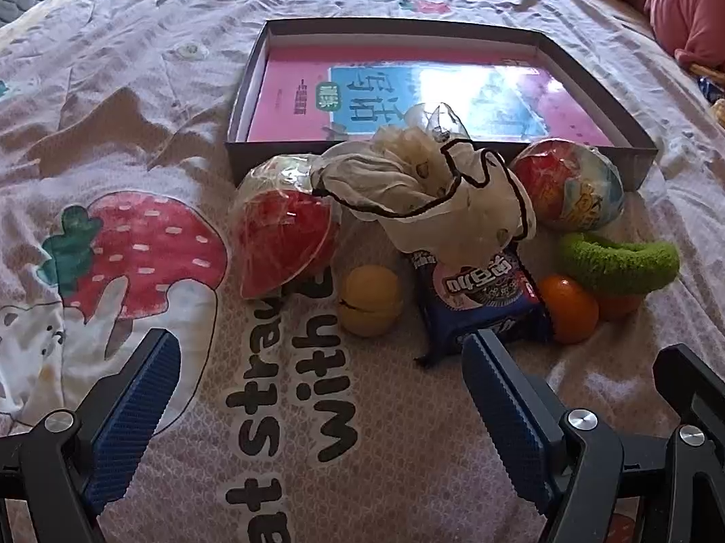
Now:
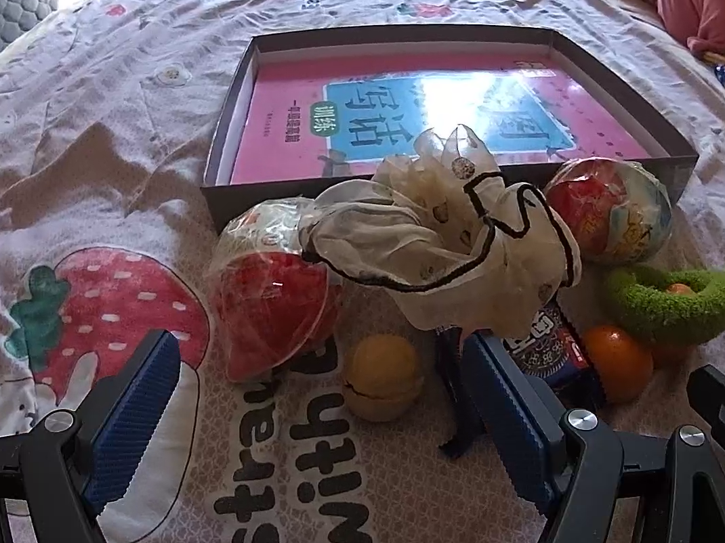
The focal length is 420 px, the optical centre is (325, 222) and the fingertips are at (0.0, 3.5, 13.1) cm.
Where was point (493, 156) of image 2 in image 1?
[470, 133]
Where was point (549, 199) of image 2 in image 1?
[512, 167]
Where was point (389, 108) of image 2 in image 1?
[386, 91]
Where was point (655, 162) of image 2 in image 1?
[616, 151]
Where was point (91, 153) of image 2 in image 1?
[116, 114]
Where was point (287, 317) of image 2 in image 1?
[297, 242]
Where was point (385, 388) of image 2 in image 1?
[371, 304]
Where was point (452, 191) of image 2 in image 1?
[432, 153]
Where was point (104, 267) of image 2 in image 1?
[135, 206]
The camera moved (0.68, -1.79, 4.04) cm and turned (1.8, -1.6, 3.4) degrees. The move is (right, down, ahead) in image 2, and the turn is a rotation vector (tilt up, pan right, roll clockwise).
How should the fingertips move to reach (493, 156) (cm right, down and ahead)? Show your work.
Match in image 1: (470, 133)
Lens distortion: too large to triangulate
Estimated depth ≈ 24.4 cm
Right of the camera ≈ 10.5 cm
Down from the camera ≈ -4.1 cm
From the fingertips = (right, down, depth) − fingertips = (10.5, -4.1, 24.4) − (0.0, 3.5, 13.1) = (10.5, -7.6, 11.3) cm
Between the fingers? no
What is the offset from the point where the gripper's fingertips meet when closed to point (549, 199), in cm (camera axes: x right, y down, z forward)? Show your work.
Match in image 1: (512, 167)
Lens distortion: too large to triangulate
Estimated depth ≈ 17.8 cm
Right of the camera ≈ 10.6 cm
Down from the camera ≈ -1.1 cm
From the fingertips = (right, down, depth) − fingertips = (10.6, -1.1, 17.8) − (0.0, 3.5, 13.1) = (10.6, -4.6, 4.7) cm
Between the fingers? no
